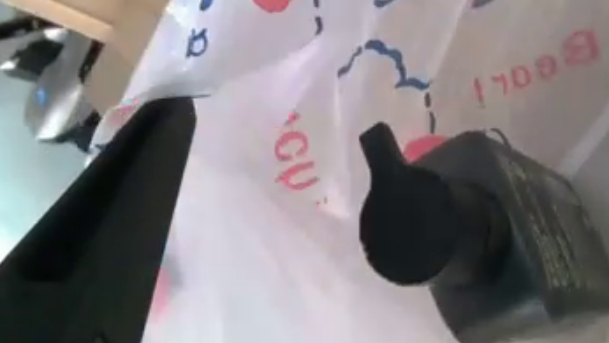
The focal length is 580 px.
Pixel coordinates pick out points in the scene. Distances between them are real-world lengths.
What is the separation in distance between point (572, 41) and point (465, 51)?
0.173 ft

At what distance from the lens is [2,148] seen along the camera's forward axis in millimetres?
2407

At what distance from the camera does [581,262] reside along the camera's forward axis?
18.6cm

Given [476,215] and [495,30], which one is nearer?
[476,215]

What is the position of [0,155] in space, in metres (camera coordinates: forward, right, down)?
(2.393, -1.171, -0.069)

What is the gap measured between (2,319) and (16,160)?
2445mm

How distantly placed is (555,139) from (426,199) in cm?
14.0

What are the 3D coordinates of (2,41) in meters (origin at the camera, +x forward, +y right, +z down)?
(1.653, -0.817, -0.361)

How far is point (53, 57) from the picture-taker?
1.754 m

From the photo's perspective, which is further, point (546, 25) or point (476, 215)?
point (546, 25)

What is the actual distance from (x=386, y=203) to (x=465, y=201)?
20 mm

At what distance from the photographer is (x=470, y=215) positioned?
0.141 metres

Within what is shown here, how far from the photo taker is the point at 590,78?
0.812 ft

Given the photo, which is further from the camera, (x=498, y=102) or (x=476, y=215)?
(x=498, y=102)

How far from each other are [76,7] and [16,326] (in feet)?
1.744

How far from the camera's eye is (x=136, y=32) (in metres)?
0.526

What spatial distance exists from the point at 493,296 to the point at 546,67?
0.471 feet

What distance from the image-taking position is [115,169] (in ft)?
0.321

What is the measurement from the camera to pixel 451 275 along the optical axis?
146mm

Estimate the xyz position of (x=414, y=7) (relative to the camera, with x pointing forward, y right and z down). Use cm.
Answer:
(21.4, 4.3, -6.3)

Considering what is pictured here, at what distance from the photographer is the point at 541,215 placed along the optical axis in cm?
17.1
